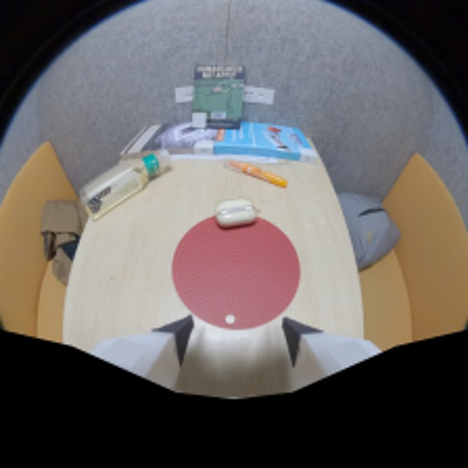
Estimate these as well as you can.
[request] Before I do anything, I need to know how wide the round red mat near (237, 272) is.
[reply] Roughly 17.2 cm
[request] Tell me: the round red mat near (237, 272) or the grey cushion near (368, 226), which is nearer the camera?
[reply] The round red mat
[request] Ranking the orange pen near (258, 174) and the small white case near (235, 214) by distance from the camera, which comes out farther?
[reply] The orange pen
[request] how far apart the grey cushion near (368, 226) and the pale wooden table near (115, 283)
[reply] Roughly 64.9 cm
